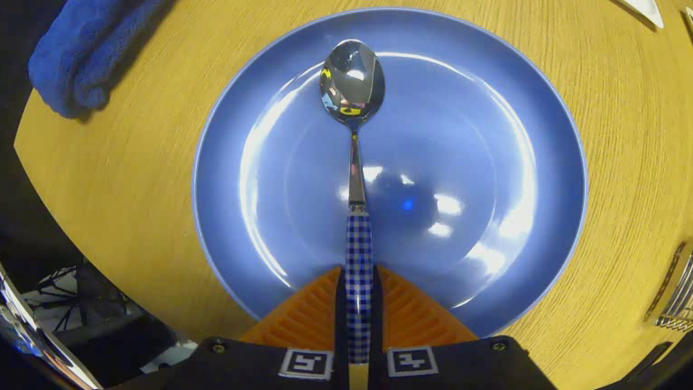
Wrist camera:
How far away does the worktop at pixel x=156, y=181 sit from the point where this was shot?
Approximately 7.0 inches.
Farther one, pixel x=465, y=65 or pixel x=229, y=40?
That's pixel x=229, y=40.
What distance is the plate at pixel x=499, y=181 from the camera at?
It's roughly 5.8 inches from the lens.
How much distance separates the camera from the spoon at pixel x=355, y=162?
The depth is 5.9 inches.
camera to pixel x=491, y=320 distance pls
Approximately 5.2 inches.
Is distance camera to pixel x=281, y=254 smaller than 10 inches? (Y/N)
Y.
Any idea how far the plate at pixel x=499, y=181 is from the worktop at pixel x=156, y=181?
Estimated: 8.6 inches.
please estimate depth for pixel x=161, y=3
6.4 inches, roughly.
